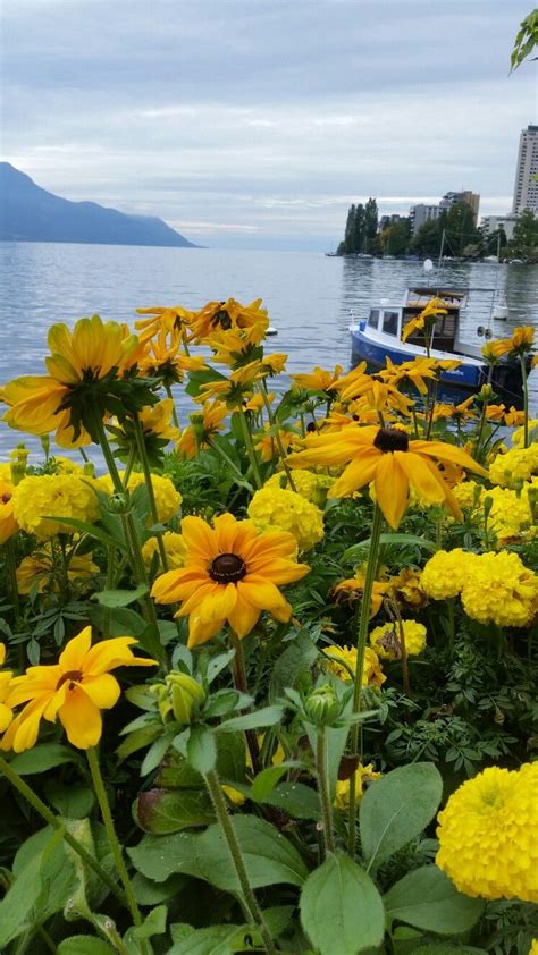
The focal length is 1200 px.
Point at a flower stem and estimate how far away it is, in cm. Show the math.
Pixel: (359, 657)
Edge pixels: (352, 858), (376, 504)
Apparent span = √((376 - 352)² + (858 - 504)²) = 355 px
Actual span ≈ 21.6 cm
Depth = focal length × actual span / apparent span = 1200 × 21.6 / 355 = 73.0 cm
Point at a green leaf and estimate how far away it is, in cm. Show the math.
Pixel: (217, 856)
Edge pixels: (128, 852), (301, 859)
Apparent span = √((301 - 128)² + (859 - 852)²) = 173 px
Actual span ≈ 10.7 cm
Depth = focal length × actual span / apparent span = 1200 × 10.7 / 173 = 74.2 cm
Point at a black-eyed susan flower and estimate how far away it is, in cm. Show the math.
Pixel: (387, 466)
Edge pixels: (289, 455), (485, 473)
Apparent span = √((485 - 289)² + (473 - 455)²) = 197 px
Actual span ≈ 11.9 cm
Depth = focal length × actual span / apparent span = 1200 × 11.9 / 197 = 72.5 cm
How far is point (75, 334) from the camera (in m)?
0.793
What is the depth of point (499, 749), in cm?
94.0
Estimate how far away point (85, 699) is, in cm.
68.6
